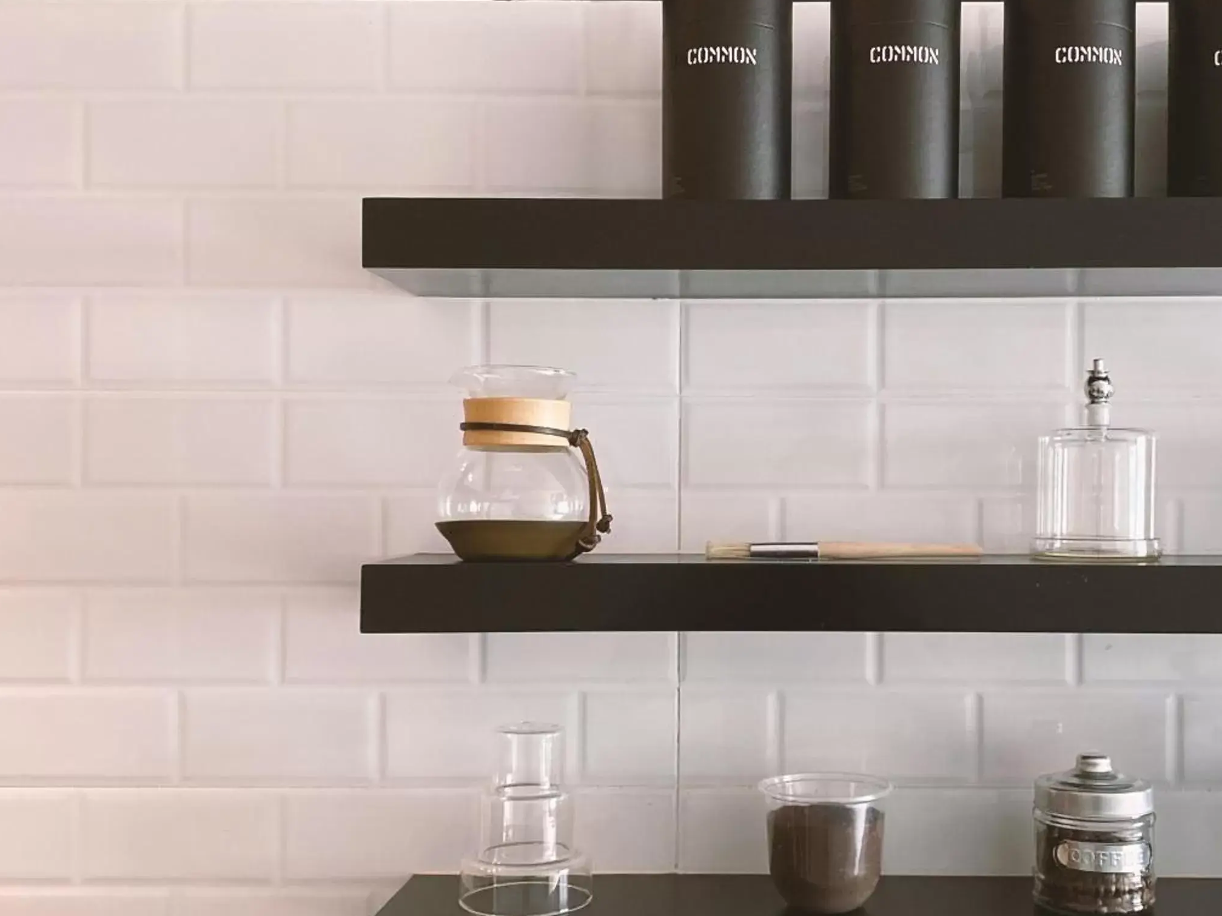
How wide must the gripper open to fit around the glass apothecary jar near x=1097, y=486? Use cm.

8.8 centimetres

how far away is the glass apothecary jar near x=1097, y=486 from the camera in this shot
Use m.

1.475 metres

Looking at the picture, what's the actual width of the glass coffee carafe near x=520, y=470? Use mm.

112 millimetres

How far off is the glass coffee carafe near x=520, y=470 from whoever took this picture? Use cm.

141.7 centimetres

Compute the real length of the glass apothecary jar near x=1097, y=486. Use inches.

5.9 inches

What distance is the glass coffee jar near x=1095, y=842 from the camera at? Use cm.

141.6 centimetres

